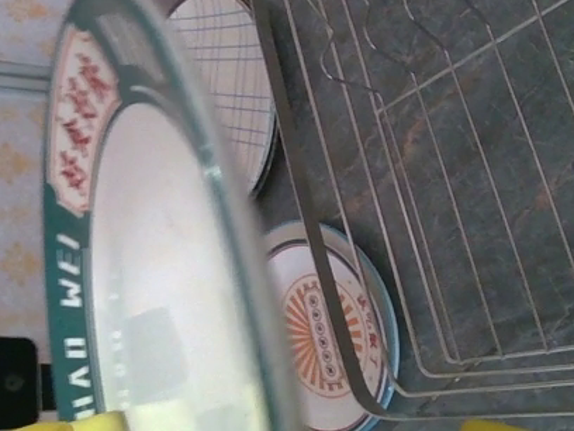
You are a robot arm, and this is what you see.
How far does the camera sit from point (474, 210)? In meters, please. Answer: 0.398 m.
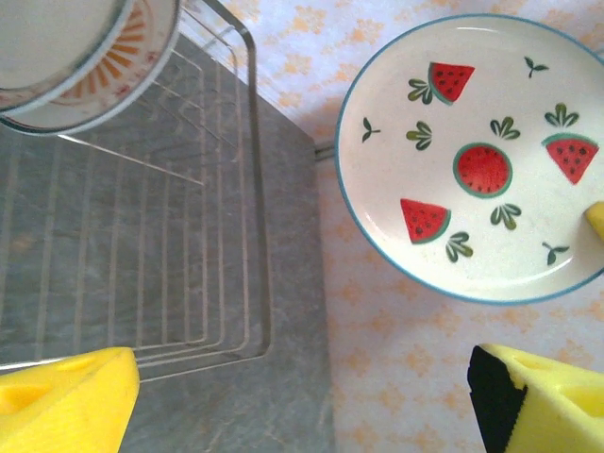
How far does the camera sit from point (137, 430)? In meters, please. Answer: 0.366 m.
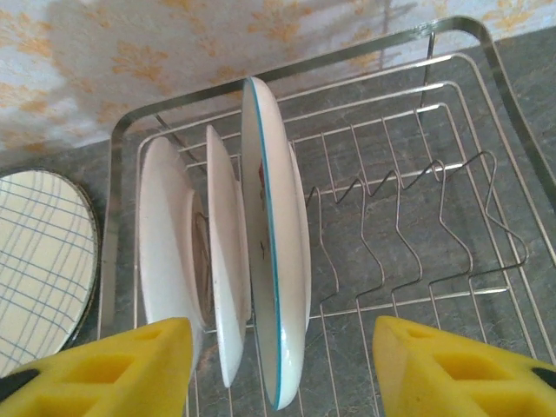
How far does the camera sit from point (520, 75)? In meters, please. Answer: 0.331 m.
